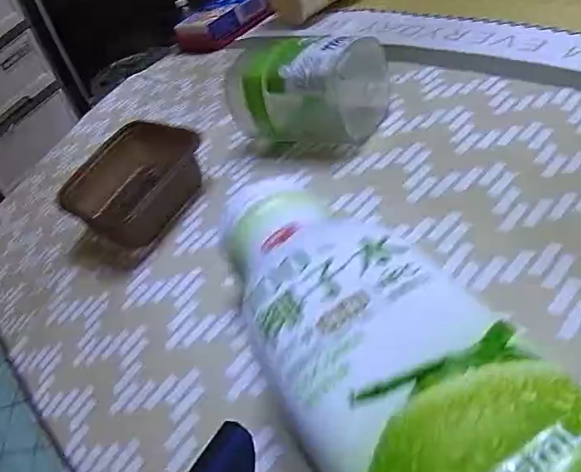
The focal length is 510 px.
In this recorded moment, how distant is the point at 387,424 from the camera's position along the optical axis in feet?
0.272

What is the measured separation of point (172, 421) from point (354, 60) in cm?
16.8

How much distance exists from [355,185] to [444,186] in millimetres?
40

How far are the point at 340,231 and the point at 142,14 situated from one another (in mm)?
1694

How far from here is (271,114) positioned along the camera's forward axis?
0.798 ft

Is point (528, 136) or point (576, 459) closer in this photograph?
point (576, 459)

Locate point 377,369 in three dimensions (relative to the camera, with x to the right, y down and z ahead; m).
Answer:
(0.016, 0.025, 0.092)

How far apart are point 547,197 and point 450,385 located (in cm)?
12.6

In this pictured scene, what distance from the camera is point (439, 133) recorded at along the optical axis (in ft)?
0.749

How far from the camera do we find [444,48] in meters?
0.293

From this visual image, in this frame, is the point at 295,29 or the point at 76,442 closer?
the point at 76,442

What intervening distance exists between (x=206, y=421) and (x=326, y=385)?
3.24 inches

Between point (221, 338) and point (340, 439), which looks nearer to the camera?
point (340, 439)

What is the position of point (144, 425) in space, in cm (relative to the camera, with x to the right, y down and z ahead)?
(-5.7, 6.6, 17.4)

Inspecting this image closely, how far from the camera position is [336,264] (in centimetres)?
11.9

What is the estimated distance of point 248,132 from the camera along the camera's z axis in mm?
265

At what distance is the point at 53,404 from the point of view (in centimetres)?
20.2

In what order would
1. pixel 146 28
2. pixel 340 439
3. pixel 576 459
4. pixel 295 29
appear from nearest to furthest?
1. pixel 576 459
2. pixel 340 439
3. pixel 295 29
4. pixel 146 28

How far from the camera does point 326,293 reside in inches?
4.44

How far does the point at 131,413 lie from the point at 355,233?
0.376 ft

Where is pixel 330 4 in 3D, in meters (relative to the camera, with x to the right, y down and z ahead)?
(0.023, -0.196, 0.405)

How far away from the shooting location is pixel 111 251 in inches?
10.36

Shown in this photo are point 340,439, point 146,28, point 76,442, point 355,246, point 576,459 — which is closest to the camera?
point 576,459
